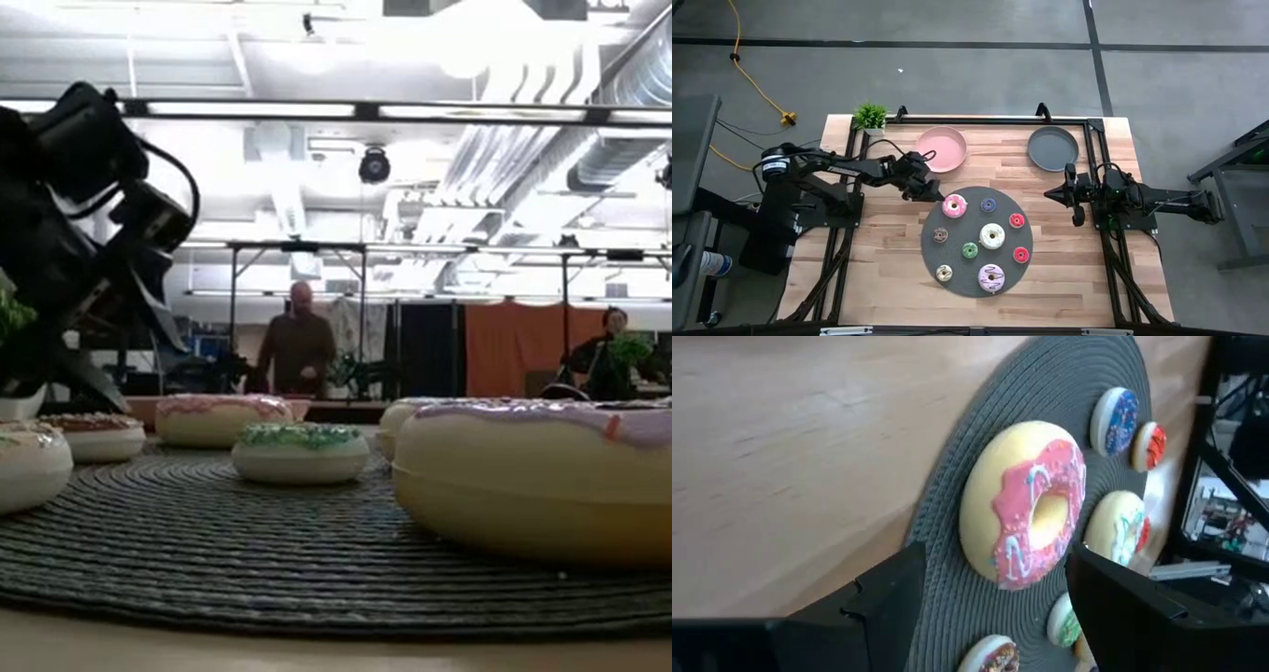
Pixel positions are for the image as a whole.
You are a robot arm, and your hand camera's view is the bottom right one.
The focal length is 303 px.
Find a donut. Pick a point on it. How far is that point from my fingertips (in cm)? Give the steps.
Where the fingertips would meet: pixel (1000, 559), depth: about 11.0 cm
Donut: pixel (1027, 504), depth: about 13.1 cm
Ahead = object depth - fingertip depth = 13.1 - 11.0 = 2.1 cm
Right of the fingertips: about 1.3 cm
Down from the fingertips: about -2.0 cm
Total distance = sqrt(ahead^2 + right^2 + down^2) = sqrt(2.1^2 + 1.3^2 + (-2.0)^2) = 3.2 cm
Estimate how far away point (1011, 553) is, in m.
0.14
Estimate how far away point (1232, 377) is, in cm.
45.6
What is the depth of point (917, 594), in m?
0.09
